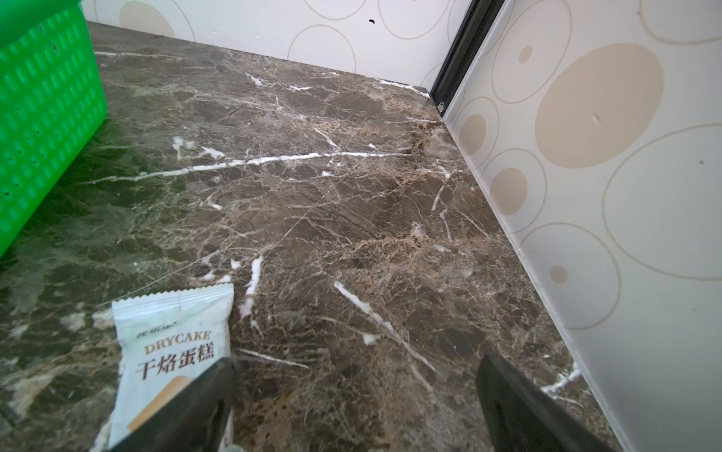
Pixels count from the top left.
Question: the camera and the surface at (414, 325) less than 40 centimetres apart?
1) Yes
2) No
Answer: 1)

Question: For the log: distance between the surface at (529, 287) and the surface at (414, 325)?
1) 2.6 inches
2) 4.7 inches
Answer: 2)

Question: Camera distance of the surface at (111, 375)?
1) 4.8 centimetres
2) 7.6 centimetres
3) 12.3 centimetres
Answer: 3)

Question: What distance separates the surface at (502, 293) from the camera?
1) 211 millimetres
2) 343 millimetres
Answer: 1)

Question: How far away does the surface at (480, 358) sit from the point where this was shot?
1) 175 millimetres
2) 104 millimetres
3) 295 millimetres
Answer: 1)

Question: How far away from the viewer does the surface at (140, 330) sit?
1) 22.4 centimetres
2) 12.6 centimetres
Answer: 2)

